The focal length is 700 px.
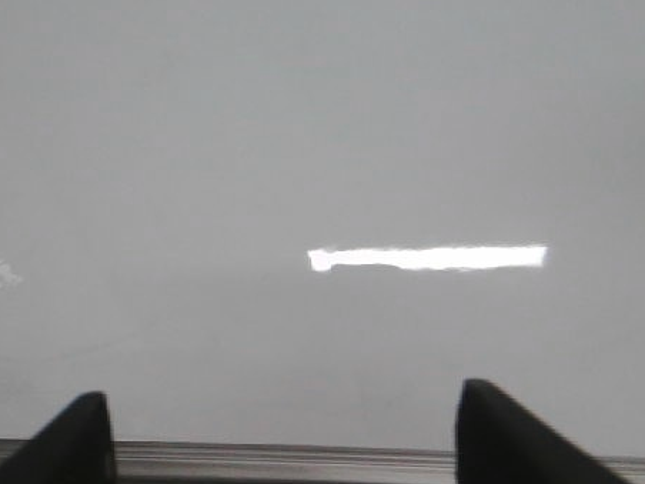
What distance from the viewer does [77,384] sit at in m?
0.362

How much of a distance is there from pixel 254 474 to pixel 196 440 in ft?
0.114

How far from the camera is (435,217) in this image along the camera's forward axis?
1.148ft

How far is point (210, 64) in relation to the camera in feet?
1.175

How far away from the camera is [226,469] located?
0.352m

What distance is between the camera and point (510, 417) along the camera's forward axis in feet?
0.328

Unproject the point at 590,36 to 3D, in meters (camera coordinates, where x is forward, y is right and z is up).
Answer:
(0.345, 0.127, 0.098)

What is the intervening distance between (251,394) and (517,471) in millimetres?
274

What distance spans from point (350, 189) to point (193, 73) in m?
0.101

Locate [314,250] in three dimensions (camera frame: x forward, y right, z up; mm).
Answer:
(354, -4, -4)

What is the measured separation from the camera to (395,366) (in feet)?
1.151

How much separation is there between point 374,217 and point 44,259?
0.175 m

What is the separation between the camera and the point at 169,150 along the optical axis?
1.182ft

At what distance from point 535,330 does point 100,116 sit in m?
0.246

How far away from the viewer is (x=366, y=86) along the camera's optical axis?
352mm

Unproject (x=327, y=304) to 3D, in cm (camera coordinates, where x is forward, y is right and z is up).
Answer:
(35.3, 0.2, -3.2)

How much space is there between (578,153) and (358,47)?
0.118 metres

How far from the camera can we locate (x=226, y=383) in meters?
0.356
